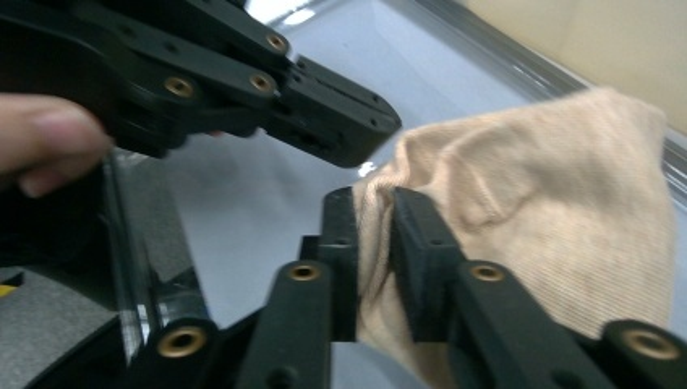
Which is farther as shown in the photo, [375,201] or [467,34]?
[467,34]

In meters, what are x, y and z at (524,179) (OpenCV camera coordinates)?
(0.040, -0.003, 0.078)

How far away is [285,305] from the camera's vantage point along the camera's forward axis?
5.8 centimetres

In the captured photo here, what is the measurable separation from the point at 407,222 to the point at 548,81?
0.121 meters

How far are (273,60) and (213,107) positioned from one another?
2.8 centimetres

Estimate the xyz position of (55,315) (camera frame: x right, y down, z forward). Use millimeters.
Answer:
(-712, 301, 868)

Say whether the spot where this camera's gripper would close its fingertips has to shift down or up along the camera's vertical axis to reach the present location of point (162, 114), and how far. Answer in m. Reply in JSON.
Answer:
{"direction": "up", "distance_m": 0.025}

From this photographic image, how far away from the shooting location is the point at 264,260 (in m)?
0.138

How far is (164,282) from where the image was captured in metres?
0.141

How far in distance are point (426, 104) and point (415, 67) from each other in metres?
0.027

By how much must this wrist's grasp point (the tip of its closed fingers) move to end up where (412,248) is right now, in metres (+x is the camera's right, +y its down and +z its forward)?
(0.005, 0.004, -0.042)

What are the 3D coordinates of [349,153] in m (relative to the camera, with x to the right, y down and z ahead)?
(0.002, -0.014, 0.117)

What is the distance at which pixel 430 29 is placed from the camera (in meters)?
0.190

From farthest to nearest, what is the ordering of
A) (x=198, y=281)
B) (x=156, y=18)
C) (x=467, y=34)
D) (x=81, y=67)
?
(x=467, y=34), (x=198, y=281), (x=156, y=18), (x=81, y=67)

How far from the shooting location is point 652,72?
0.402 ft

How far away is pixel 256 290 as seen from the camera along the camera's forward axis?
0.132m

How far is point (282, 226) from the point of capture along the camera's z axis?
0.476 feet

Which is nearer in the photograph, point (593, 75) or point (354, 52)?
point (593, 75)

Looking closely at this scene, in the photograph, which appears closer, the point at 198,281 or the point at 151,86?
the point at 151,86

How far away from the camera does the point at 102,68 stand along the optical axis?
7.6cm

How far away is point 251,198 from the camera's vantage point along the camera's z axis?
0.155 metres

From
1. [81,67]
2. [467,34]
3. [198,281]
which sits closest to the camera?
[81,67]

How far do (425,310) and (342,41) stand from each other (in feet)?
0.567

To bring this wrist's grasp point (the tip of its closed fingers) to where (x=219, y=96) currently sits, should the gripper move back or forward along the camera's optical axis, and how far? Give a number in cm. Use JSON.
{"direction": "back", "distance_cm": 2.0}

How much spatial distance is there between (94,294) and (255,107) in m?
0.368

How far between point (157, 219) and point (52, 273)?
24.0 centimetres

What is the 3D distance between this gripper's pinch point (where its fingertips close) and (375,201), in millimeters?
22
